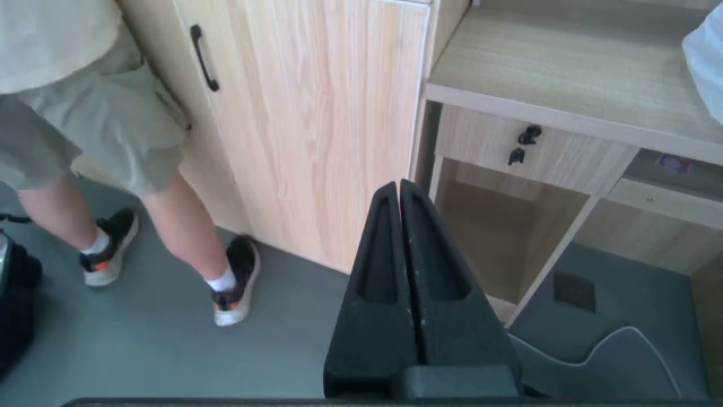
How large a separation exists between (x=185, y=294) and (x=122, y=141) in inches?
21.87

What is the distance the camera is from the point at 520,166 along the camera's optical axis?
62.1 centimetres

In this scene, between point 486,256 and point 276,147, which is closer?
point 276,147

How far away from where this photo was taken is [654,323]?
1.046 meters

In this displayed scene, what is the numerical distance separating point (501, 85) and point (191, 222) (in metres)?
0.679

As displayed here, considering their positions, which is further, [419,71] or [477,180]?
[477,180]

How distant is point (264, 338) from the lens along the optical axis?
101.0cm

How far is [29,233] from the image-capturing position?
1.231 m

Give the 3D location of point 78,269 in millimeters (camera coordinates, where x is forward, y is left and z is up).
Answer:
(1145, 855, -166)

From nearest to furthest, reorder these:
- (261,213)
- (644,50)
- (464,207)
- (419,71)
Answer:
(419,71) < (644,50) < (261,213) < (464,207)

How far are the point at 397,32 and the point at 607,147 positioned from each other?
0.347m

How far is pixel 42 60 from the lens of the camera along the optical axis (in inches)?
21.69

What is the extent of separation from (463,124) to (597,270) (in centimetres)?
83.2

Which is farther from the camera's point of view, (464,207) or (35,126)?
(464,207)

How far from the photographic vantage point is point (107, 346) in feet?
3.289

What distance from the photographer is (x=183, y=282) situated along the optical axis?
1.118 m

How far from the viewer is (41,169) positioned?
2.599ft

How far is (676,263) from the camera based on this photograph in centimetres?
111.4

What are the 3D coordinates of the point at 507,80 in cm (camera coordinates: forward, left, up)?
(57.1, -22.7, 20.4)

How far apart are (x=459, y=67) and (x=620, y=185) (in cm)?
31.3

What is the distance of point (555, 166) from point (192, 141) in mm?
771

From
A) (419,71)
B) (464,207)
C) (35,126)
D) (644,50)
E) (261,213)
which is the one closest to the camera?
(419,71)

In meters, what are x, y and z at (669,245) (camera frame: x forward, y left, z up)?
(1.081, -0.891, -0.089)
